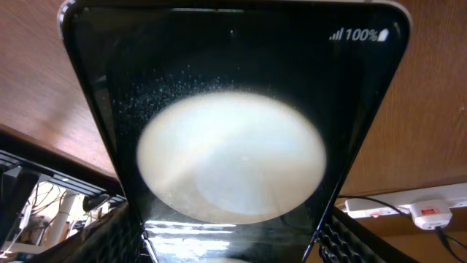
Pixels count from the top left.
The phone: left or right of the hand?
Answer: right
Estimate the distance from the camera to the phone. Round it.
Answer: around 0.05 m
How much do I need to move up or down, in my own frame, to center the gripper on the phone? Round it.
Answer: up: 0.06 m
